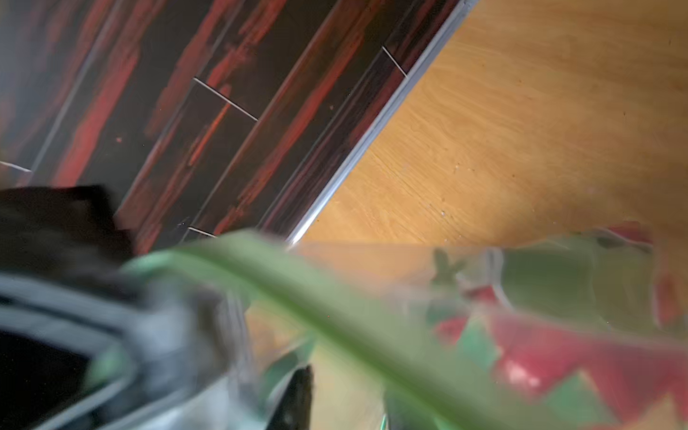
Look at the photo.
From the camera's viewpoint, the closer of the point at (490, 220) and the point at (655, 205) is the point at (655, 205).
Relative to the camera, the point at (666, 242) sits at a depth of 10.2 in.
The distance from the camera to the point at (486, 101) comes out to 16.6 in.
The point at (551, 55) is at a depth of 15.0 in.
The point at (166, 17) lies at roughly 16.2 in from the camera.
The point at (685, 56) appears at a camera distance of 11.4 in.
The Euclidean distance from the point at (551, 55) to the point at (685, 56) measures 4.7 in.
